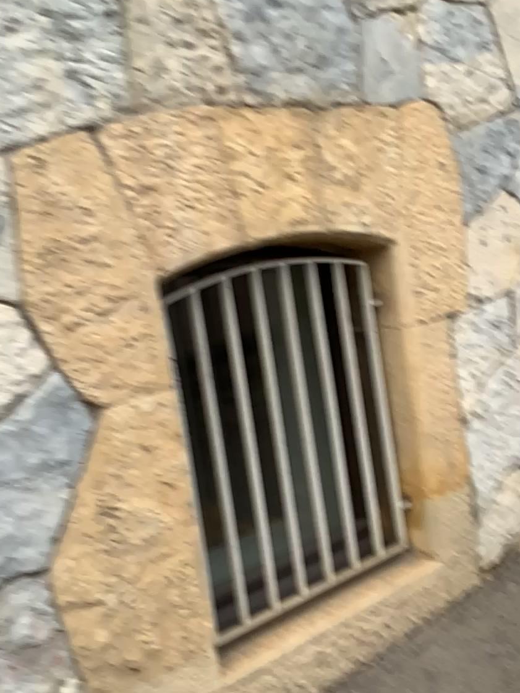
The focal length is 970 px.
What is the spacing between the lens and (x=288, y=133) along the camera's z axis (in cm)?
262

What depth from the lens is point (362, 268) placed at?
2915 mm

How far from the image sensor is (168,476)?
7.68ft

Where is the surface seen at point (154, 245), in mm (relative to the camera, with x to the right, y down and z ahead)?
(-250, -241, 2322)

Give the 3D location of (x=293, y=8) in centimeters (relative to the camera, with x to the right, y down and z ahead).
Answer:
(9, -92, 261)

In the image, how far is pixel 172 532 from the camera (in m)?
2.35

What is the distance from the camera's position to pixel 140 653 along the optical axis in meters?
2.28

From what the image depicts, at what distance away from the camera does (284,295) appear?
2712 mm

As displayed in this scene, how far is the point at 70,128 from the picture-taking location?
2.18 m

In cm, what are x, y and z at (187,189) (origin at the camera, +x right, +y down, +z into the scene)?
(-18, -39, 239)

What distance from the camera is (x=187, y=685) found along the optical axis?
93.4 inches

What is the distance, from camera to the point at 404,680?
8.53ft

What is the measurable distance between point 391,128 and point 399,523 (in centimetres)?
122

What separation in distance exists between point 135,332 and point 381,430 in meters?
1.02

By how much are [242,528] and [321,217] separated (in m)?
0.87
